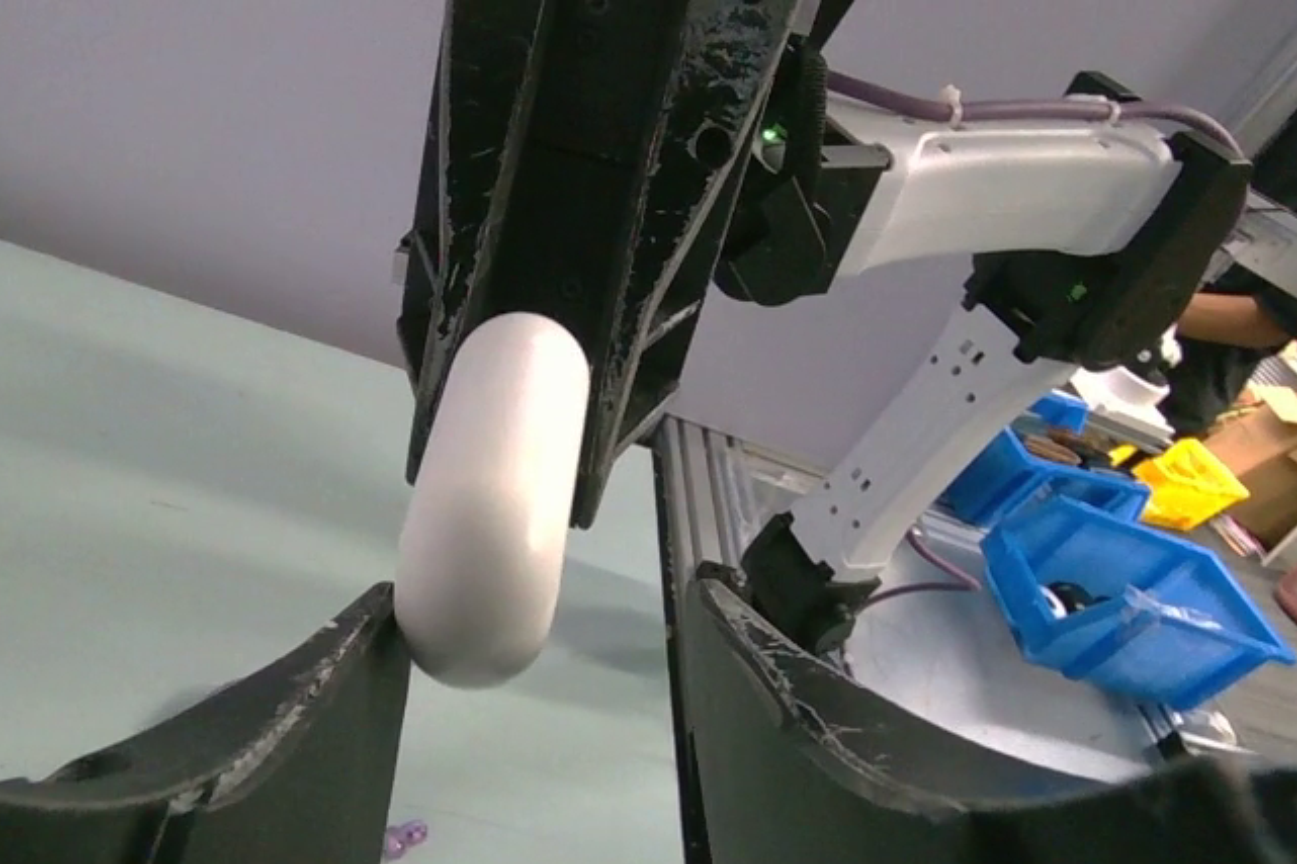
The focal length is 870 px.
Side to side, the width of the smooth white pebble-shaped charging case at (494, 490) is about 2 cm.
